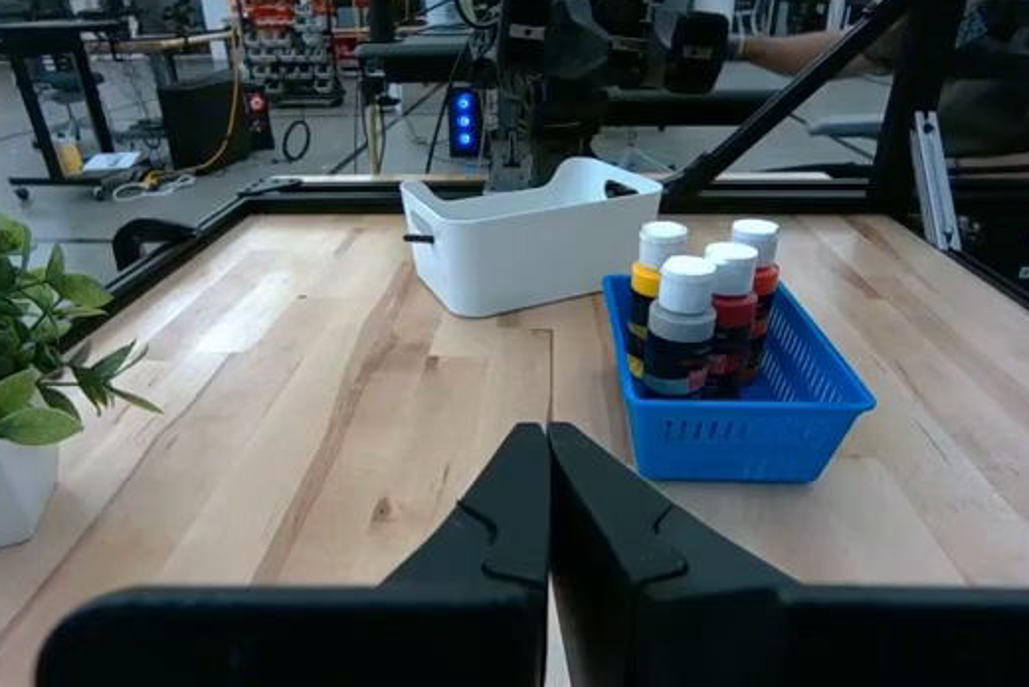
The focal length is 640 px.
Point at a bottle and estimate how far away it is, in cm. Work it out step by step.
Position in the image: (681, 313)
Endpoints: (647, 324), (712, 329)
Apparent size = √((712 - 647)² + (329 - 324)²) = 65 px
True size ≈ 3.2 cm
Depth = focal length × true size / apparent size = 640 × 3.2 / 65 = 31.5 cm
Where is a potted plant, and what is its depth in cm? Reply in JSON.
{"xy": [8, 416], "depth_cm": 24.8}
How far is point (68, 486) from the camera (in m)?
0.342
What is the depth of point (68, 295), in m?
0.286
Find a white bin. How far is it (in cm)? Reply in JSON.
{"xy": [523, 252], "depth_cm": 48.5}
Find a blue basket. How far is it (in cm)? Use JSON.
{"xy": [760, 438], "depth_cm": 30.2}
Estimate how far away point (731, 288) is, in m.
0.335
